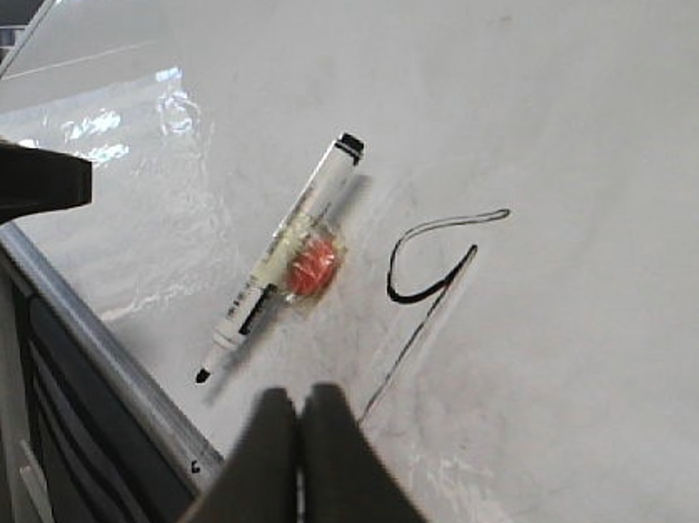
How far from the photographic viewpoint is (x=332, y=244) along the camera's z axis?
0.387 meters

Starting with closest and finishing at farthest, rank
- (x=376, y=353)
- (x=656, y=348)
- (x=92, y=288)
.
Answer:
(x=656, y=348) → (x=376, y=353) → (x=92, y=288)

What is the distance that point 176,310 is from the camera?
1.505 feet

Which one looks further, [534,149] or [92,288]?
[92,288]

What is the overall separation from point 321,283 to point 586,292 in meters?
0.128

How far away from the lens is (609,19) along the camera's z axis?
1.154ft

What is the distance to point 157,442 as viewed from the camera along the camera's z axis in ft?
1.340

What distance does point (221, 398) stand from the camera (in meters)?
0.399

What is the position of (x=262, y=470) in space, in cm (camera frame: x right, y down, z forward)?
(-0.9, 2.2, 8.8)

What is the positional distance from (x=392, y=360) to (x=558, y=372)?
7.3 centimetres

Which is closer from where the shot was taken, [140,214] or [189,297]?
[189,297]

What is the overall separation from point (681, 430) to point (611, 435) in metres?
0.022

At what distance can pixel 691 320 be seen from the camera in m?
0.276

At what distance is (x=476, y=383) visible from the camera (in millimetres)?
315

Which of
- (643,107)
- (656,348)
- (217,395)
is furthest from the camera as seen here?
(217,395)

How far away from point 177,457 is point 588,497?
0.202 meters

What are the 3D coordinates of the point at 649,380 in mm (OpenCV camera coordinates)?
(97, 38, 276)

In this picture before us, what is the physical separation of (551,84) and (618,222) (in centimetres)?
8.0

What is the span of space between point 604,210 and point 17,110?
0.628 m

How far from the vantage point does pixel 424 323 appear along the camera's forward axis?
0.342 m

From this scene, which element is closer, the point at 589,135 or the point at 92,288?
the point at 589,135

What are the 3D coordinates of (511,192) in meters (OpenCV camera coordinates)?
(0.067, -0.029, 0.345)

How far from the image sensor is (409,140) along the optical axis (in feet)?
1.304
